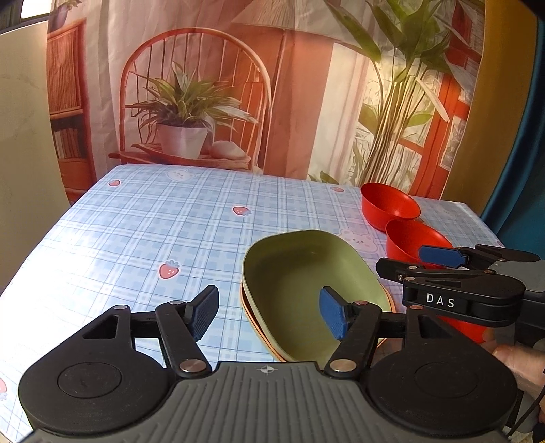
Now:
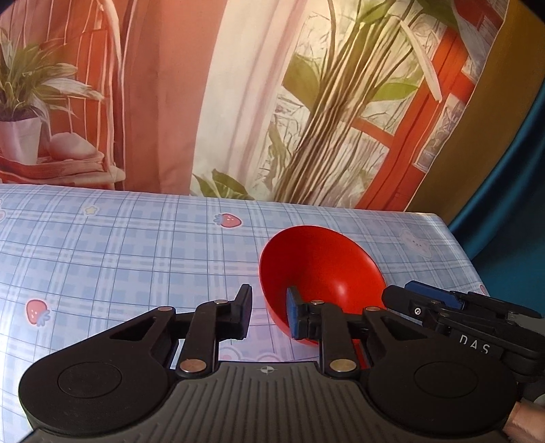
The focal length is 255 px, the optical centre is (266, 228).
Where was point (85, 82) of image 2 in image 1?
[246, 111]
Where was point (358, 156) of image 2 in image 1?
[404, 161]
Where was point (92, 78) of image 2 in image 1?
[251, 109]
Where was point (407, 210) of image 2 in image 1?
[442, 198]
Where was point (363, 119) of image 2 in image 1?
[403, 138]
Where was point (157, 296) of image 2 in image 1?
[310, 209]
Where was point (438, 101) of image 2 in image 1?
[447, 121]
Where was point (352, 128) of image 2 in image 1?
[398, 144]
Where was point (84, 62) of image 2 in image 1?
[246, 99]
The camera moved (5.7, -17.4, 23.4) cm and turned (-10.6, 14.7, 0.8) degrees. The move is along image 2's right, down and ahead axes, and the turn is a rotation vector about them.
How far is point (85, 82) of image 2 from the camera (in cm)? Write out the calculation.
Same point in image 1: (246, 111)
Lens distortion: too large to triangulate
Depth: about 23.2 cm
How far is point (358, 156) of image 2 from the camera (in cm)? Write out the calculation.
Same point in image 1: (404, 161)
Lens distortion: too large to triangulate
Depth: about 36.9 cm
